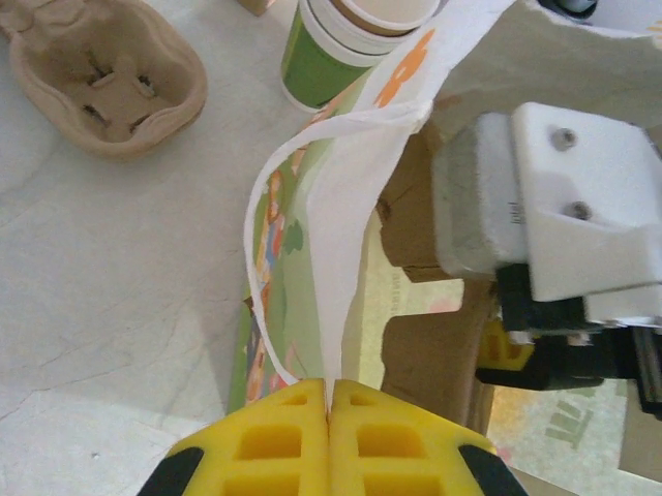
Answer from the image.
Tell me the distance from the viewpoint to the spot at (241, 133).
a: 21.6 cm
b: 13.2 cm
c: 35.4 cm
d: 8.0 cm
c
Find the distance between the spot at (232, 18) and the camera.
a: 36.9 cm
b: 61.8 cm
a
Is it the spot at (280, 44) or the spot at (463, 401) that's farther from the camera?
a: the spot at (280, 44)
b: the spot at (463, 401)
a
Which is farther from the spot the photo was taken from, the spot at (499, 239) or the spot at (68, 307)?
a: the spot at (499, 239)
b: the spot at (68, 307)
b
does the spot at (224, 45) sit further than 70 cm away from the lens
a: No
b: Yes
a
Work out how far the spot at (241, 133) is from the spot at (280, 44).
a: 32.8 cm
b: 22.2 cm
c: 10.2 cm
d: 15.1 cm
c
